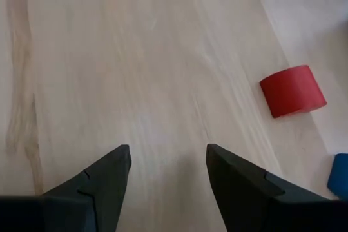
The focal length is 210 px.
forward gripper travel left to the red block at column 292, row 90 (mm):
40
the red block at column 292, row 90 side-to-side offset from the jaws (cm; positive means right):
+8.6
